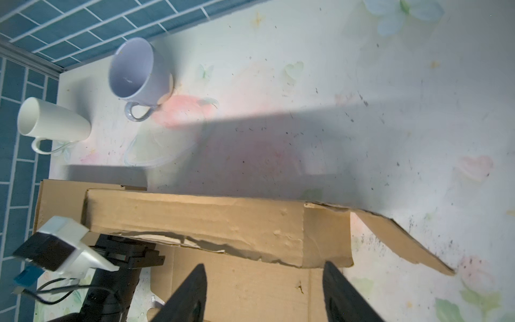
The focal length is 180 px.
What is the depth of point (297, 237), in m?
0.144
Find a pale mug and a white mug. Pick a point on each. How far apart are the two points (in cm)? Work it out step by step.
Pale mug: at (140, 76), depth ≈ 41.8 cm
White mug: at (47, 121), depth ≈ 40.5 cm
Offset across the image ≈ 22.1 cm
Depth offset = 41.8 − 40.5 = 1.3 cm
Straight-line distance = √(offset across the image² + depth offset²) = √(22.1² + 1.3²) = 22.1 cm
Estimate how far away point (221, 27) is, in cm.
39.8
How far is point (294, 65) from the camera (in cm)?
33.8
